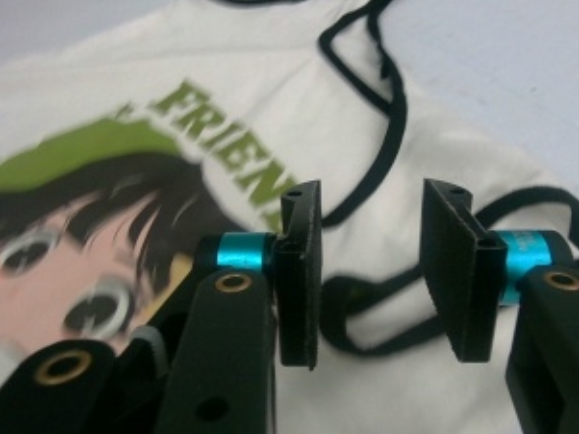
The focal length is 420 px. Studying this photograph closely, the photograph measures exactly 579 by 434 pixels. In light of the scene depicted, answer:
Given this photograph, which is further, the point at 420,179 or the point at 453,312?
the point at 420,179

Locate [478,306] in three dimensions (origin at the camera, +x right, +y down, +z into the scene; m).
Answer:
(0.037, 0.017, 0.078)

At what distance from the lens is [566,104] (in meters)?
0.236

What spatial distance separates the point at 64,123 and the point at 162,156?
2.47 inches

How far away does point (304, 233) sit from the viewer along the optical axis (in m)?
0.085

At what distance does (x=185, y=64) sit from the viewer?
266 millimetres

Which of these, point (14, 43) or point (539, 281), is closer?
point (539, 281)

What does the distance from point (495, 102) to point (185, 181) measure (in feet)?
0.599

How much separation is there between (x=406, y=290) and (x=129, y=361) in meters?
0.118

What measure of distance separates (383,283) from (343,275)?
16 mm

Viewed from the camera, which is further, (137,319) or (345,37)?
(345,37)

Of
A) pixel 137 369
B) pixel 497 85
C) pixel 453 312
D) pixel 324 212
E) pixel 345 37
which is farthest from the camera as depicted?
pixel 345 37

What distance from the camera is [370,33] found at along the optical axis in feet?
0.952

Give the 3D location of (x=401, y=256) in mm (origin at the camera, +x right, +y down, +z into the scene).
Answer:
(47, 16, 171)

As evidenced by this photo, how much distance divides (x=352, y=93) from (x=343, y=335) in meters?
0.150

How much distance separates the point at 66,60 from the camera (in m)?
0.272

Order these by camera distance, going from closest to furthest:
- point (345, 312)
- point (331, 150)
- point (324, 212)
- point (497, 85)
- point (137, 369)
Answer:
point (137, 369) → point (345, 312) → point (324, 212) → point (331, 150) → point (497, 85)

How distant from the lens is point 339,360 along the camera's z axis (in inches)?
5.70

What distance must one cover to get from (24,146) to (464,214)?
0.220 m

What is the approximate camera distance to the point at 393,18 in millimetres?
307

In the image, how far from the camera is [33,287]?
0.555 ft

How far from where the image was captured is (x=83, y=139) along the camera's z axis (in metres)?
0.224

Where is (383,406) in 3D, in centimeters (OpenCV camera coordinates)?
(3.1, 6.2, 13.5)
